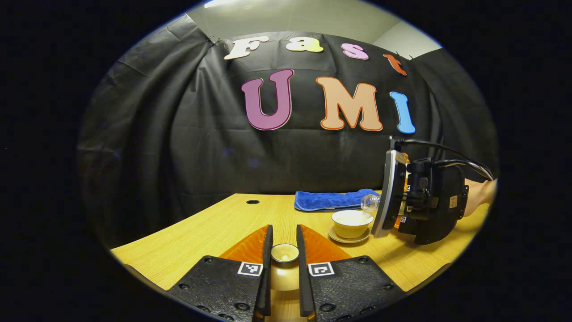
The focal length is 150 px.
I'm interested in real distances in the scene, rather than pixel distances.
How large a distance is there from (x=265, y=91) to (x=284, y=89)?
0.396 ft

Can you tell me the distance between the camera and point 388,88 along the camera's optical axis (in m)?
0.545

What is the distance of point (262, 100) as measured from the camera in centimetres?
59.5

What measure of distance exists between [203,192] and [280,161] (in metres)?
0.414

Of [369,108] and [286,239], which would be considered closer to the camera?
[286,239]

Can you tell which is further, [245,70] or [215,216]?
[245,70]

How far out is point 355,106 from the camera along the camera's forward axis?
566 millimetres

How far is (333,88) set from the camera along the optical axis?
1.823ft

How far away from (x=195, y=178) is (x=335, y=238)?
624 millimetres

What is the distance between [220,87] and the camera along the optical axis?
2.023 ft

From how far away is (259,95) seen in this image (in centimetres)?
59.0

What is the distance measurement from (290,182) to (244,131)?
35.6 cm

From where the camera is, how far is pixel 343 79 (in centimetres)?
56.5

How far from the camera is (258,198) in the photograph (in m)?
0.625

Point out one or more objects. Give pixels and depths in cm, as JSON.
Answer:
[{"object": "teacup lid", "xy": [285, 253], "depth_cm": 10.4}, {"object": "folded blue cloth", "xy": [329, 200], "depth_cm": 43.3}, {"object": "wooden table", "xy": [201, 227], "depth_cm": 27.6}]

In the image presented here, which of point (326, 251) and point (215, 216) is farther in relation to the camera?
point (215, 216)

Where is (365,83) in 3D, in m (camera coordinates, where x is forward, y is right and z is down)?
(0.554, 0.422, -0.482)

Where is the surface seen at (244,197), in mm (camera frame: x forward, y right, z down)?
(634, -191, 176)
